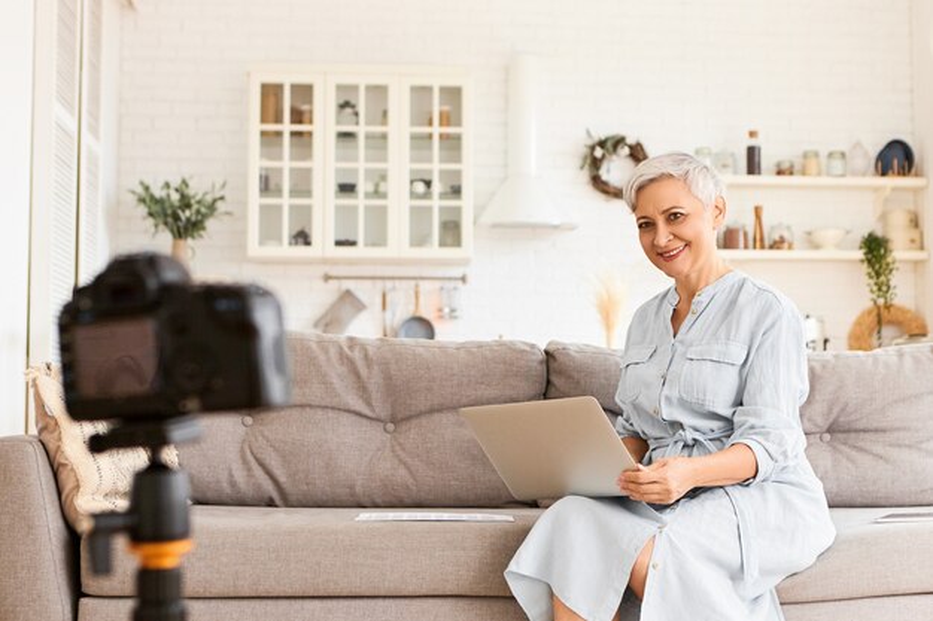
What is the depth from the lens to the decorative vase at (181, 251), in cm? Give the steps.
Opposite edges: (184, 239), (184, 266)
Physical span across the view ≈ 13.7 cm
Apparent span = 266 - 239 = 27 px
Focal length ≈ 1170 px
Distance from the camera = focal length * physical span / apparent span = 1170 * 13.7 / 27 = 593.7 cm
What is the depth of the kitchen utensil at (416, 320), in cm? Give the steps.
Opposite edges: (417, 283), (417, 339)
Physical span across the view ≈ 29.4 cm
Apparent span = 339 - 283 = 56 px
Distance from the camera = focal length * physical span / apparent span = 1170 * 29.4 / 56 = 614.2 cm
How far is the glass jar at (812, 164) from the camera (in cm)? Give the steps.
Opposite edges: (811, 150), (811, 176)
Physical span across the view ≈ 14.1 cm
Apparent span = 176 - 150 = 26 px
Distance from the camera = focal length * physical span / apparent span = 1170 * 14.1 / 26 = 634.5 cm
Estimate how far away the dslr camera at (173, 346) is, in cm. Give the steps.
Opposite edges: (59, 336), (286, 336)
Physical span across the view ≈ 19.4 cm
Apparent span = 286 - 59 = 227 px
Distance from the camera = focal length * physical span / apparent span = 1170 * 19.4 / 227 = 100.0 cm
